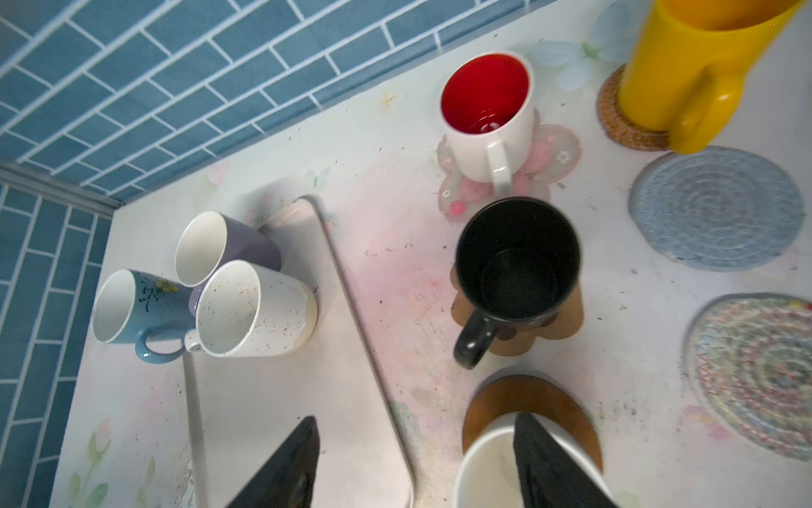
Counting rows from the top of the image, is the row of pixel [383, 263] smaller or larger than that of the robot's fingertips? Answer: Smaller
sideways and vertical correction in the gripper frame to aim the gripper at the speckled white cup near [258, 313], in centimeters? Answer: Left 14.6 cm, down 7.3 cm
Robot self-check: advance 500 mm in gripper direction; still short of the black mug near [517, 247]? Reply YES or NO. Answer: NO
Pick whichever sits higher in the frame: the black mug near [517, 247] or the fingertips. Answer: The black mug near [517, 247]
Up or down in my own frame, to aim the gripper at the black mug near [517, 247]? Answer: Down
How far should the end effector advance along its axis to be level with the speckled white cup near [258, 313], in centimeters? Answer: Approximately 15.9 cm
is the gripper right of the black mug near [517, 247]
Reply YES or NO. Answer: NO
